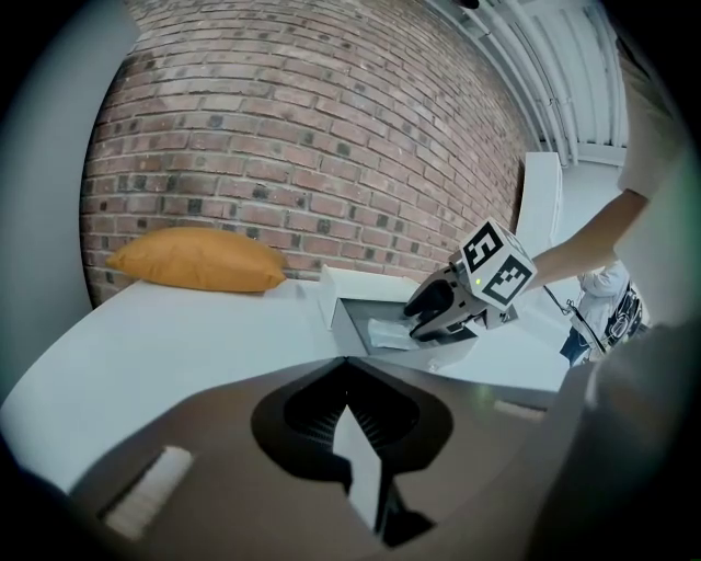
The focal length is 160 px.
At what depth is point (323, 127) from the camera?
1.201 feet

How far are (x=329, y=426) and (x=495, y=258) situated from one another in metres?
0.214

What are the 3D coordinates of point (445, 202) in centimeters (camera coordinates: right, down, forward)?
(42.0, -32.7, 61.1)

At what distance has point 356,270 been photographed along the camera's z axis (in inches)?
22.27

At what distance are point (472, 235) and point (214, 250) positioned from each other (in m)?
0.416

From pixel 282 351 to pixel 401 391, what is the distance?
19.8 centimetres

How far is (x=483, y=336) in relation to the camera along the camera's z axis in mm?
386

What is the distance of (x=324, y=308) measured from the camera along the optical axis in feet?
1.048

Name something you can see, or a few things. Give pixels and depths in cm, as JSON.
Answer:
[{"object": "brick wall", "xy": [296, 142], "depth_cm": 36.0}]

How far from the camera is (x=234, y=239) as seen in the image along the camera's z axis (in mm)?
289

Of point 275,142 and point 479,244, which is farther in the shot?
point 275,142

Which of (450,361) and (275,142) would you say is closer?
(450,361)

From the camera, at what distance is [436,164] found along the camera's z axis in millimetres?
533

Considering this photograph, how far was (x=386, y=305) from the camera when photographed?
12.45 inches

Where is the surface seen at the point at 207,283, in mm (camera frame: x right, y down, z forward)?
(-270, 10, 264)

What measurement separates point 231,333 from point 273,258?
0.526ft

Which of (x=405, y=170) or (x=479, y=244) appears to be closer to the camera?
(x=479, y=244)

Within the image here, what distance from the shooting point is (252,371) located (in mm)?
167
